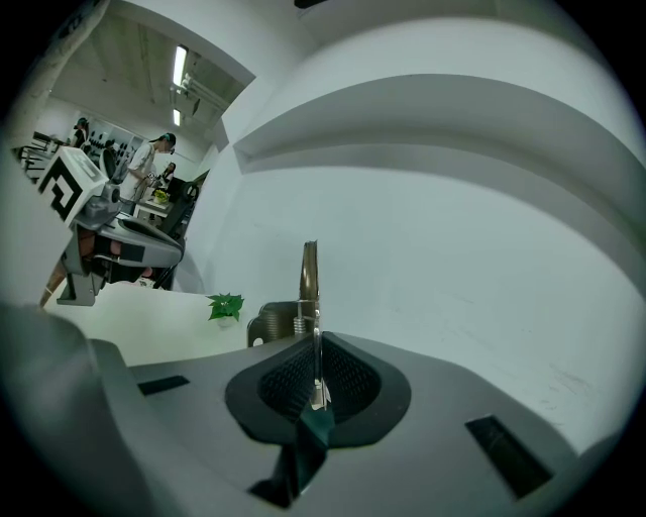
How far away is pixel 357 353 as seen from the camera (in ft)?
0.241

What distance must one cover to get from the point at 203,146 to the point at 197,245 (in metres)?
5.837

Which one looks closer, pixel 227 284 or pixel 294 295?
pixel 294 295

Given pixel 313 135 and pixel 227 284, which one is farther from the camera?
pixel 227 284

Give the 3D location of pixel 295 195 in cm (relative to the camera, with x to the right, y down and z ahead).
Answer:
(-9.3, -22.6, 53.2)

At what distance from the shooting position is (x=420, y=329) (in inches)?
9.37

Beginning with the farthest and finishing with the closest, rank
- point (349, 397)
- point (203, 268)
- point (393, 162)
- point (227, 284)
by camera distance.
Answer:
point (203, 268) > point (227, 284) > point (393, 162) > point (349, 397)

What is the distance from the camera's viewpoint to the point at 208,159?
2525 mm

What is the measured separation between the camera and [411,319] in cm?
25.2

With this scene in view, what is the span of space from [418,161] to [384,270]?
28.3 cm

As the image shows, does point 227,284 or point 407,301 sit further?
point 227,284

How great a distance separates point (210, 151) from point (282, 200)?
4.145 m

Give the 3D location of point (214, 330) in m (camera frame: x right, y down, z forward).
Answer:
(-0.287, 0.200, 0.338)

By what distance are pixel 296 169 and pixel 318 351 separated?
0.649m

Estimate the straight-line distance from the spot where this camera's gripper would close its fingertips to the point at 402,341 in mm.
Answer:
246

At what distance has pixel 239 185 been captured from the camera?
95.0cm

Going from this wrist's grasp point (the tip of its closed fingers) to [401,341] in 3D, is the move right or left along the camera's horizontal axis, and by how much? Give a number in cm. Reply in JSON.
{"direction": "right", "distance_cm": 16.3}

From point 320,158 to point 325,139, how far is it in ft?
0.328

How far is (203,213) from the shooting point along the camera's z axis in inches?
35.70

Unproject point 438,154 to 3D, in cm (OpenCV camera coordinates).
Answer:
(28.3, -24.5, 26.9)

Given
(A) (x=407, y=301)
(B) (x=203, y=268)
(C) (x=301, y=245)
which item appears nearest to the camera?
(A) (x=407, y=301)

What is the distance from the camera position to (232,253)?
737 mm

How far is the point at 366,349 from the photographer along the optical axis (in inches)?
3.03

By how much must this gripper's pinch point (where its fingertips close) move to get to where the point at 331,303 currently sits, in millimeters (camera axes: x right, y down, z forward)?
(33, 59, 250)

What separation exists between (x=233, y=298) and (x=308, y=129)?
26.71 inches

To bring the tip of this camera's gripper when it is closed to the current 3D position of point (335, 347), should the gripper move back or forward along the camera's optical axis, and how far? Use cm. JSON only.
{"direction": "back", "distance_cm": 2.0}

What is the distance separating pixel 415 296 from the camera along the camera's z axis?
0.847 ft
